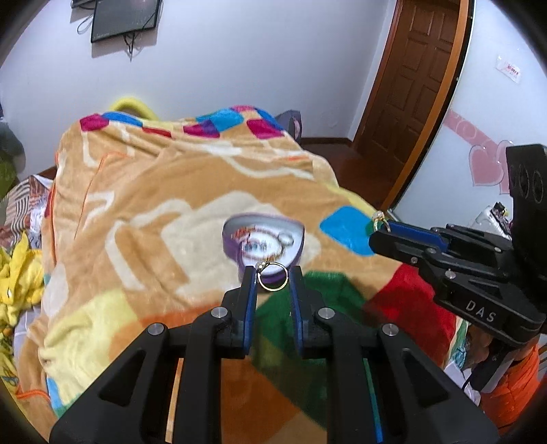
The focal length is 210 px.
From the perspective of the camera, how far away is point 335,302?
0.218m

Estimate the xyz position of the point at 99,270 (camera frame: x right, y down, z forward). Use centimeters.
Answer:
(-21.2, 6.1, 18.4)

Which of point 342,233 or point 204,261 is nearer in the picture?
point 204,261

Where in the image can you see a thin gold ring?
(272,280)

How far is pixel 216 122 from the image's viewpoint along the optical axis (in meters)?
0.656

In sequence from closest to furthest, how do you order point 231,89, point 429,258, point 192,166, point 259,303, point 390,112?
point 429,258, point 259,303, point 192,166, point 231,89, point 390,112

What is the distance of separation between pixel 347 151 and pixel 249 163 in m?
1.896

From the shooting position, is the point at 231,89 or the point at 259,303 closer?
the point at 259,303

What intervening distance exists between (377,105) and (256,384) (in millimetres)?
2196

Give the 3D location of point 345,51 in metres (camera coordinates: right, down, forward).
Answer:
(0.613, -1.440, 1.286)

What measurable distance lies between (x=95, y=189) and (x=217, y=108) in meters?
1.166

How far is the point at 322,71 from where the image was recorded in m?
1.373

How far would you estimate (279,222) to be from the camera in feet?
0.894

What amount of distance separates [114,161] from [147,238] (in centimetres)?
30.8

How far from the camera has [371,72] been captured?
1.522 metres

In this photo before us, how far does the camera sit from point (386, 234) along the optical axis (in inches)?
5.22

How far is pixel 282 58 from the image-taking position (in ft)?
3.833

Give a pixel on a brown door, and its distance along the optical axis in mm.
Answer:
(416, 79), 1159 mm

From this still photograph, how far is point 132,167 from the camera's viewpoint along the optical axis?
0.369m
